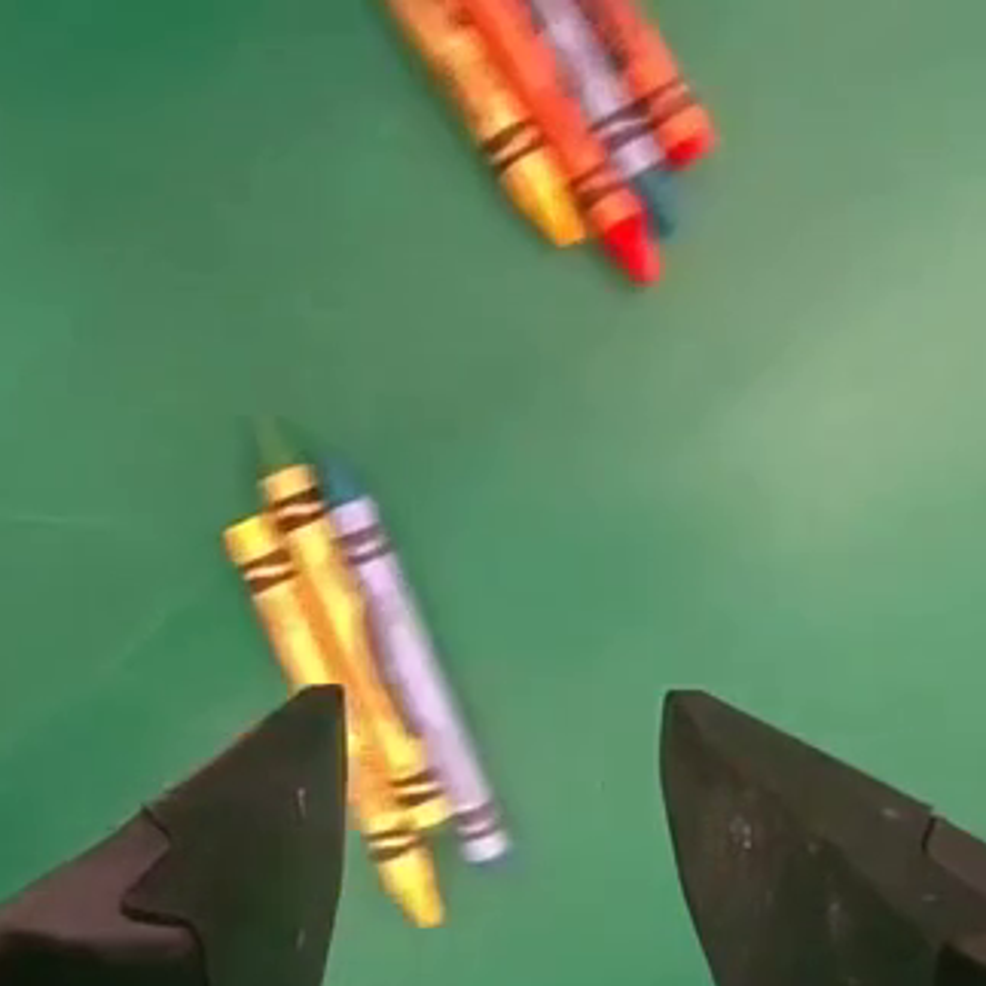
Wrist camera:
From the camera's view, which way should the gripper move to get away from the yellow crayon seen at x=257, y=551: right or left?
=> right
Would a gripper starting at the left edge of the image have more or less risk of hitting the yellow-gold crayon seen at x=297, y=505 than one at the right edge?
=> more
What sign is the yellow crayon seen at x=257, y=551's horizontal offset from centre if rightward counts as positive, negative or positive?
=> negative
